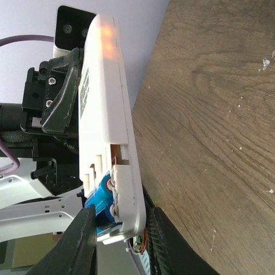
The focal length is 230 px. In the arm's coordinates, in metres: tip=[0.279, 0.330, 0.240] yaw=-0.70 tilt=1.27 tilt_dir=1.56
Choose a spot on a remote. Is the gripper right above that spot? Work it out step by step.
Remote: pixel (107, 104)
Where the gripper would land: (131, 220)
Offset right in the image ≈ 0.004 m
Offset up in the image ≈ 0.051 m
Image right, in the arm's axes = (cos(yaw), sin(yaw)) = (cos(-0.70), sin(-0.70)) = (0.765, -0.644)
Image up, in the arm's axes = (-sin(yaw), cos(yaw)) = (0.644, 0.765)
Move = offset right * image right + offset up * image up = 0.004 * (0.765, -0.644) + 0.051 * (0.644, 0.765) = (0.036, 0.036) m
Goal = tip + move = (0.279, 0.330) + (0.036, 0.036) = (0.315, 0.366) m
Distance to move = sqrt(0.036^2 + 0.036^2) = 0.051 m
Lined up (within 0.02 m)? 0.051 >= 0.02, so no
